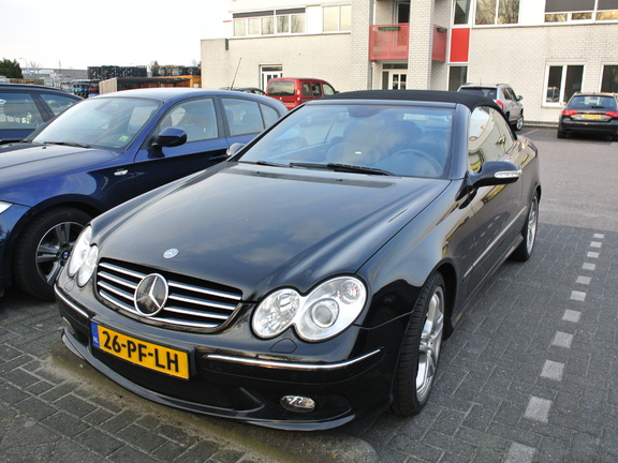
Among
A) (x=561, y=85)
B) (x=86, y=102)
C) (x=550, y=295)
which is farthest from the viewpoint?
(x=561, y=85)

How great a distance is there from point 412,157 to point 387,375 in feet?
5.20

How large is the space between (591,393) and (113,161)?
380 cm

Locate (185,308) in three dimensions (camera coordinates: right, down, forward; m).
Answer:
(-0.53, 0.33, 2.34)

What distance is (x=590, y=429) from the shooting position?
2.62m

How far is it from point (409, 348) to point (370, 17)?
26.3 m

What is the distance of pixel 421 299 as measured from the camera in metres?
2.55

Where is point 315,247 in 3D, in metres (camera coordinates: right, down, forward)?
(0.03, 0.07, 2.45)

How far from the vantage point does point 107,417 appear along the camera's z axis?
2.71m

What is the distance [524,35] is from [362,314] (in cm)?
2503

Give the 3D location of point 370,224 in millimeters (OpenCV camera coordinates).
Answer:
(298, -34, 2646)

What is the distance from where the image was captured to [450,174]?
3.28 metres

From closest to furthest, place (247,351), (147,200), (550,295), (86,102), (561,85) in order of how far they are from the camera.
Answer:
(247,351), (147,200), (550,295), (86,102), (561,85)

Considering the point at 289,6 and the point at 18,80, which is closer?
the point at 18,80

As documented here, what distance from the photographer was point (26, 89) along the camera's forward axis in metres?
6.86

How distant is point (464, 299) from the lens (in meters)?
3.24

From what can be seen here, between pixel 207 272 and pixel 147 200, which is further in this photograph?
pixel 147 200

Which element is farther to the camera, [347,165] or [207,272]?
[347,165]

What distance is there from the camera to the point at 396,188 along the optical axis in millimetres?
3121

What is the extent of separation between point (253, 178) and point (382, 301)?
148 cm

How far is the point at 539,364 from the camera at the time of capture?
10.7 feet

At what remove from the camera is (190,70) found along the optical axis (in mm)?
39420

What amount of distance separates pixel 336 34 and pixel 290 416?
1125 inches
